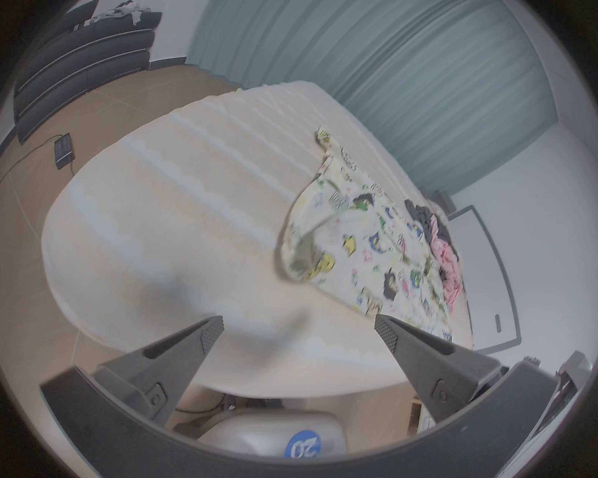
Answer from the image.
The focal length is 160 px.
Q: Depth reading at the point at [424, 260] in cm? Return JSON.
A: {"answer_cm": 40.8}
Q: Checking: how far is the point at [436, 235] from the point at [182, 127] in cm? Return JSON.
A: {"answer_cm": 92.5}
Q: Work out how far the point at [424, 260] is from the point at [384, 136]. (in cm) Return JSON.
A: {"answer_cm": 143.2}
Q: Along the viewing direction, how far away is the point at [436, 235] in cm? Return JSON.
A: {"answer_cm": 61.1}
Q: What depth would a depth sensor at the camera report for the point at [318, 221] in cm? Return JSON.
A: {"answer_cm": 21.2}
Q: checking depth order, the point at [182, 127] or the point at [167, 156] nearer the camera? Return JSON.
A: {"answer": "point at [167, 156]"}
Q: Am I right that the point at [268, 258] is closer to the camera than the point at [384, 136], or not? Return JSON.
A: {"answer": true}
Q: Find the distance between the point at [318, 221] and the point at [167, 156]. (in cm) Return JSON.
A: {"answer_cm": 19.3}
